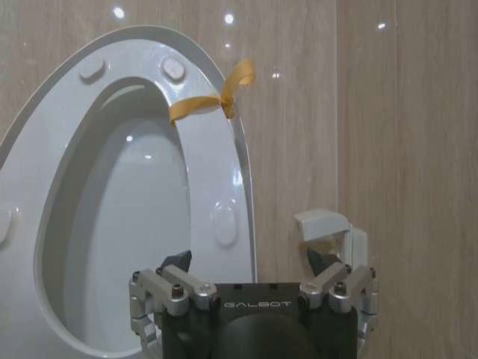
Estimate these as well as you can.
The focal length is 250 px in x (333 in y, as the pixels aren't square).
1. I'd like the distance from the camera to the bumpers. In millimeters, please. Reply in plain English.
About 385 mm from the camera.
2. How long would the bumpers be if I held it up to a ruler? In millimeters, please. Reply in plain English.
It's 42 mm long.
